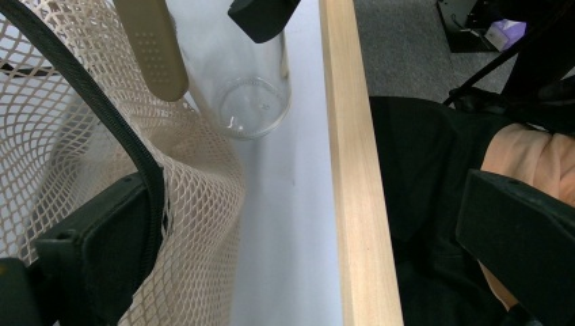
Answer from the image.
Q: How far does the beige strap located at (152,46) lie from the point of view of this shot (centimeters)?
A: 9.2
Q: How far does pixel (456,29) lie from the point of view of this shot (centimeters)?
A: 113.7
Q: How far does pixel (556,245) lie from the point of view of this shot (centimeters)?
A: 6.2
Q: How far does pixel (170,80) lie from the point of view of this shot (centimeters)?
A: 9.9
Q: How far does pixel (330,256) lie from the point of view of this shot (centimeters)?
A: 25.3
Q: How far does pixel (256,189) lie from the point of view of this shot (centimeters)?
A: 28.2
